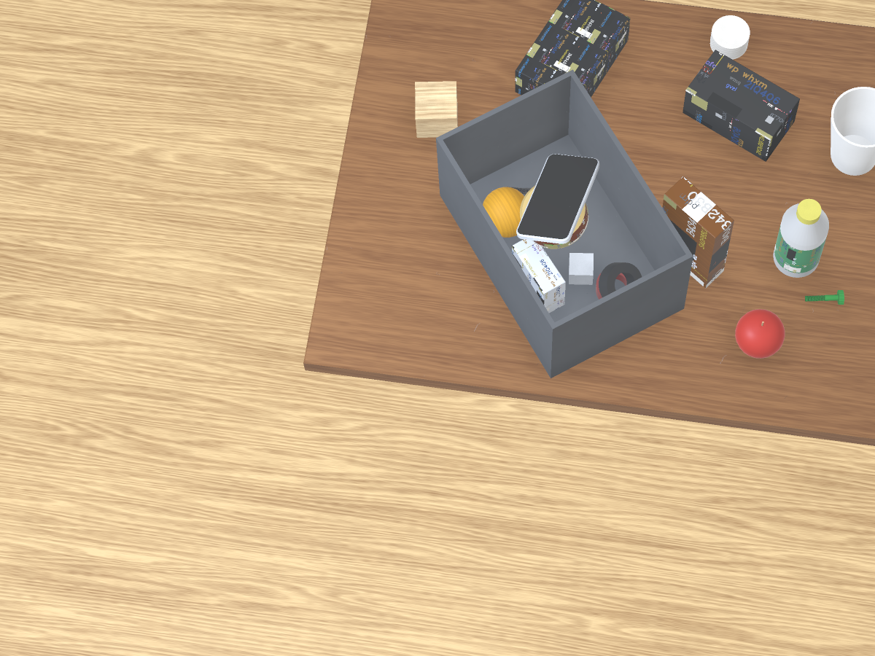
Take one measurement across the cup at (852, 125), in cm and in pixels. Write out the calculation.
Actual size: about 12.1 cm
Edge pixels: (852, 88), (852, 175)
Size in the image = 175 - 88 = 87 px
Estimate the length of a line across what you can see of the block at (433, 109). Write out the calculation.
Actual size: about 5.5 cm
Edge pixels: (415, 110), (456, 108)
Size in the image = sqrt((456 - 415)^2 + (110 - 108)^2) = 41 px
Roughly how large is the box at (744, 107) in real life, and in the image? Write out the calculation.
Actual size: about 14.1 cm
Edge pixels: (694, 78), (786, 132)
Size in the image = sqrt((786 - 694)^2 + (132 - 78)^2) = 107 px
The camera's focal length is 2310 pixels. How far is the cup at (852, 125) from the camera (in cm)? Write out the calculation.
Depth = focal length * actual size / size in the image = 2310 * 12.1 / 87 = 321.3 cm
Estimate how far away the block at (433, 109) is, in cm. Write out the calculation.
Depth = focal length * actual size / size in the image = 2310 * 5.5 / 41 = 309.9 cm
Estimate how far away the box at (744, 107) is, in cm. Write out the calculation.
Depth = focal length * actual size / size in the image = 2310 * 14.1 / 107 = 304.4 cm
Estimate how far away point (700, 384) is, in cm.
297.9
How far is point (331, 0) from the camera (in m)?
4.292
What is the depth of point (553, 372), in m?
2.971
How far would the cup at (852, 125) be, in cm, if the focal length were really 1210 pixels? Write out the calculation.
Depth = focal length * actual size / size in the image = 1210 * 12.1 / 87 = 168.3 cm
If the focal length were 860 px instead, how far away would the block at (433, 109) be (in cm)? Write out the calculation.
Depth = focal length * actual size / size in the image = 860 * 5.5 / 41 = 115.4 cm
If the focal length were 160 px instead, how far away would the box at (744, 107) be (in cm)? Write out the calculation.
Depth = focal length * actual size / size in the image = 160 * 14.1 / 107 = 21.1 cm
